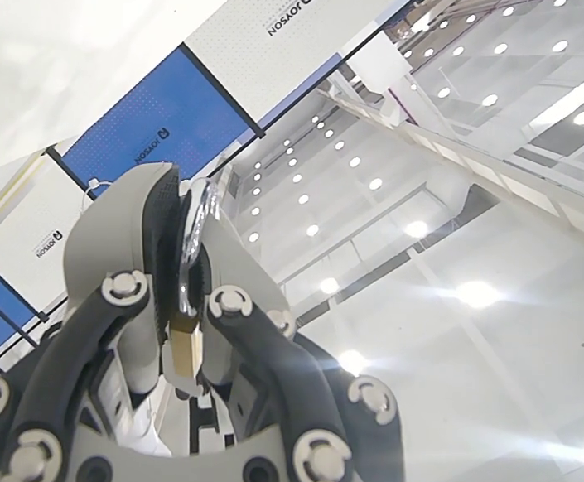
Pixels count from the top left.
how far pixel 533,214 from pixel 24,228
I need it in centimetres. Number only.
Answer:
850
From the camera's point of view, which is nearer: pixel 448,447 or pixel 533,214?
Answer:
pixel 448,447
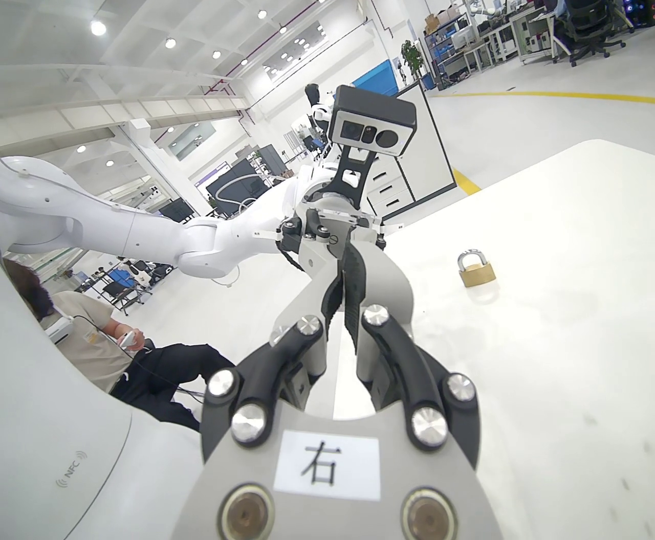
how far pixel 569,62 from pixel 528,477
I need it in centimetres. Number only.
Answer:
503
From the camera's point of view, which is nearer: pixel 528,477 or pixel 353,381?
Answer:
pixel 528,477
